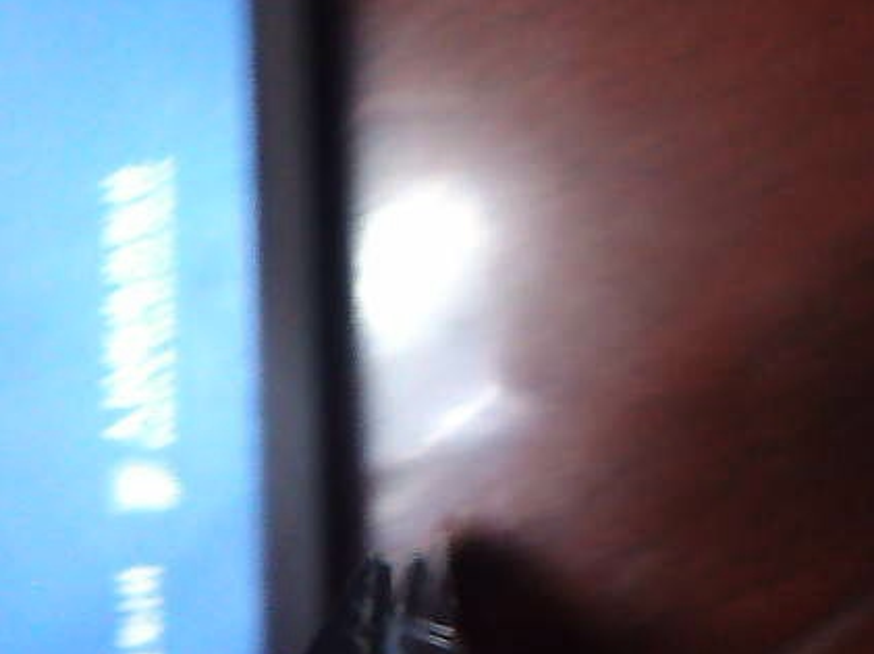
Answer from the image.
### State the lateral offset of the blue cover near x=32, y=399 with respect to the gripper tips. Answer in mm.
40 millimeters left

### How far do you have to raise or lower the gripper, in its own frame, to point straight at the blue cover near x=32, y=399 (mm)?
9 millimeters up

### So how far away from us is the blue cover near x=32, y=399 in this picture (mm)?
105 millimeters

